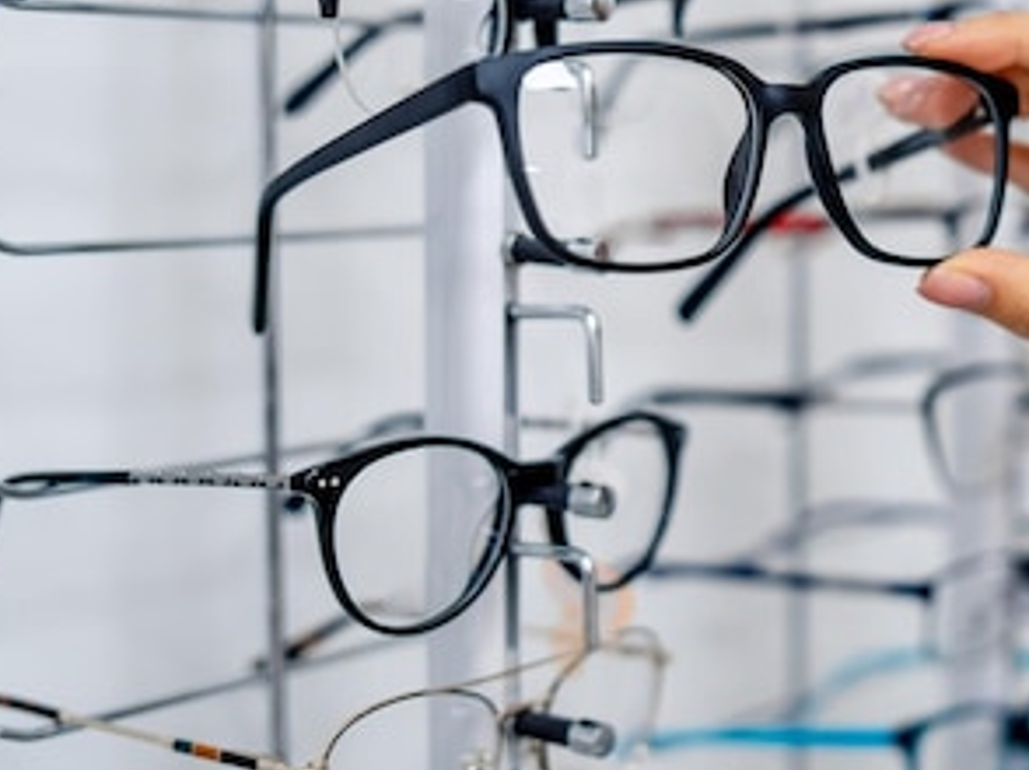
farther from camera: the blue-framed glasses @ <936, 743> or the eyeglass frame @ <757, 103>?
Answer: the blue-framed glasses
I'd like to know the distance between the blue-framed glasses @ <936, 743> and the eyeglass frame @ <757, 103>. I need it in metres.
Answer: 0.346 m
